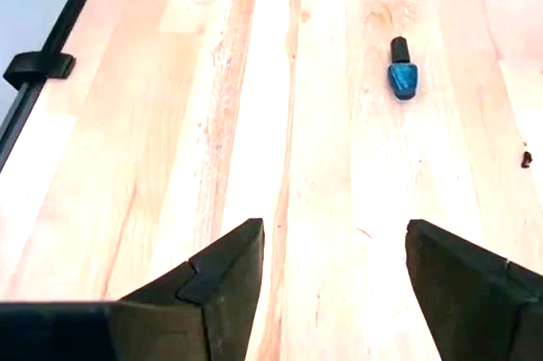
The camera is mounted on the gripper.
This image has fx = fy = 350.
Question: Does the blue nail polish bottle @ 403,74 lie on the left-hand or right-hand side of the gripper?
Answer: Right, I think.

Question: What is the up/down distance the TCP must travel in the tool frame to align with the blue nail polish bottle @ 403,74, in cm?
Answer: Estimate: 2.6 cm up.

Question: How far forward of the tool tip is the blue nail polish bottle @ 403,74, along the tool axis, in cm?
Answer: Something like 21.6 cm.

